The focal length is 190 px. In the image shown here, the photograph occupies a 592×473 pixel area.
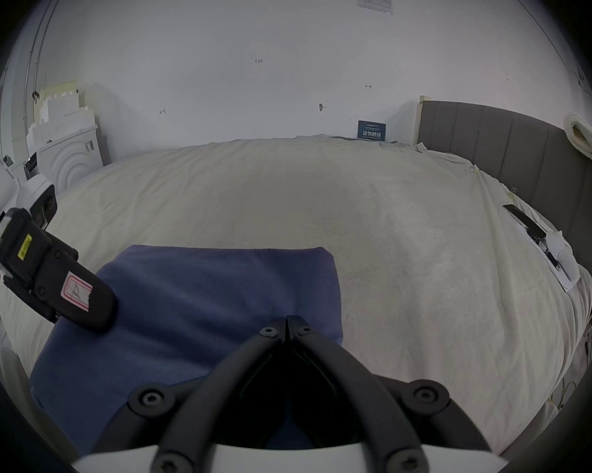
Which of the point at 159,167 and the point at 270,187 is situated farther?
the point at 159,167

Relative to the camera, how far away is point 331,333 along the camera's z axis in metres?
0.125

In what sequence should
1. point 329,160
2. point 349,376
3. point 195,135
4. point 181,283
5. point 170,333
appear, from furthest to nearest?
1. point 195,135
2. point 329,160
3. point 181,283
4. point 170,333
5. point 349,376

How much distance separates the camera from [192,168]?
44.3cm

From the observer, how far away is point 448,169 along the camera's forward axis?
0.487 metres

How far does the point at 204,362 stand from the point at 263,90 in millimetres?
1167

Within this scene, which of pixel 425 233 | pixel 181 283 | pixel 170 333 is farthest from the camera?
pixel 425 233

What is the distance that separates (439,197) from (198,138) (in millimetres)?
1230

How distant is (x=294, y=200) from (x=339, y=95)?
970 mm

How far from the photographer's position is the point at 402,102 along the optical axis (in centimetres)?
86.0

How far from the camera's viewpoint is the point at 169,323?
0.383 feet

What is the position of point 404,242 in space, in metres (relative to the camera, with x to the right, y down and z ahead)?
(0.129, 0.007, 0.207)

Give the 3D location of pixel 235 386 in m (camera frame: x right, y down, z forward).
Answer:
(-0.019, 0.049, 0.049)

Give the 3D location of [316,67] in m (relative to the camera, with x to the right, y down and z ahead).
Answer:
(0.121, -0.913, 0.780)

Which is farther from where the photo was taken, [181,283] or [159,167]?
[159,167]

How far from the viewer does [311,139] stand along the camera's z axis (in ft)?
2.676

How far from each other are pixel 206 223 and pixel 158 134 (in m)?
1.244

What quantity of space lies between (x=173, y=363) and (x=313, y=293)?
0.118 metres

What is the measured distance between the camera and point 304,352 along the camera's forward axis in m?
0.074

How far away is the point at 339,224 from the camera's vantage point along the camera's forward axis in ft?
0.767

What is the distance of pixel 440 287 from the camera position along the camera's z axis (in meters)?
0.151

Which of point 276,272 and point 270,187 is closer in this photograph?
point 276,272

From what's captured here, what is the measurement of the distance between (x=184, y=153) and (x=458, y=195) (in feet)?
3.035
